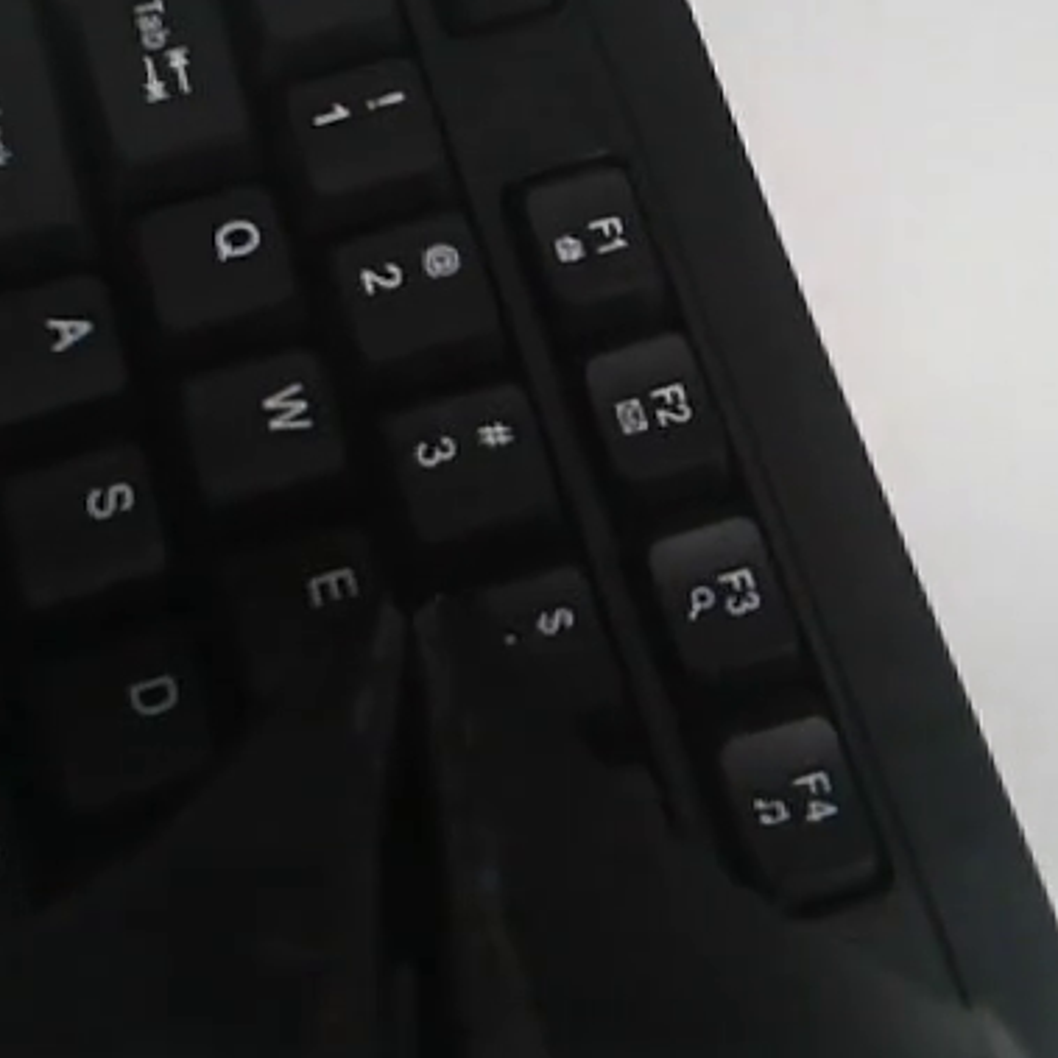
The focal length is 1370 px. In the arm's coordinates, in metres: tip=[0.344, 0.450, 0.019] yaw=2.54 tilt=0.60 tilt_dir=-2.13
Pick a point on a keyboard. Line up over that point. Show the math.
Keyboard: pixel (71, 330)
Where the gripper would land: (406, 768)
Offset right in the picture ≈ -0.036 m
Offset up in the picture ≈ 0.043 m
Picture right, in the arm's axes = (cos(yaw), sin(yaw)) = (cos(2.54), sin(2.54)) = (-0.824, 0.566)
Picture up, in the arm's axes = (-sin(yaw), cos(yaw)) = (-0.566, -0.824)
Move = offset right × picture right + offset up × picture up = -0.036 × (-0.824, 0.566) + 0.043 × (-0.566, -0.824) = (0.005, -0.056) m
Goal = tip + move = (0.344, 0.450) + (0.005, -0.056) = (0.349, 0.394) m
Distance to move = √(0.005² + (-0.056)²) = 0.056 m
Already lined up (within 0.02 m)? 0.056 ≥ 0.02, so no
